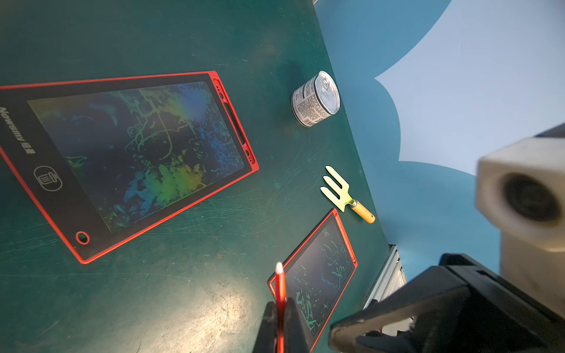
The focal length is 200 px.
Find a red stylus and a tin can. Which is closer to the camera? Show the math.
Red stylus: at (281, 311), depth ≈ 8.6 cm
Tin can: at (315, 99), depth ≈ 34.5 cm
Depths: 8.6 < 34.5
Closer to the camera: red stylus
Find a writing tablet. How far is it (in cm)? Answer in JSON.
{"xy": [116, 151], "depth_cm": 19.3}
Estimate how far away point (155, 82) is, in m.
0.22
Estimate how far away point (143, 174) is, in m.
0.20
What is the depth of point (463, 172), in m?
0.46
